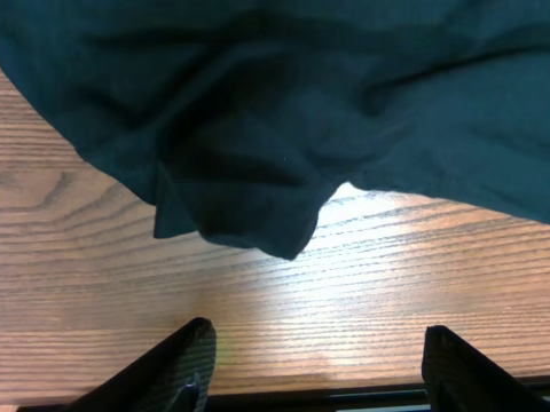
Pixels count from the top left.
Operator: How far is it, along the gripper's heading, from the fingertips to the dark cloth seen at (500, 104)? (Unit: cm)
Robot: 12.8
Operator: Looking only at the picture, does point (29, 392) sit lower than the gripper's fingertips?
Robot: yes
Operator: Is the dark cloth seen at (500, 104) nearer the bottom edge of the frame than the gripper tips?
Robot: no
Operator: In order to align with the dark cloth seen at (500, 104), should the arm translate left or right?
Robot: right
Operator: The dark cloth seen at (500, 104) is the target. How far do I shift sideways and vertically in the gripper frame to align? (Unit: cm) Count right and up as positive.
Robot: [9.4, 3.5]
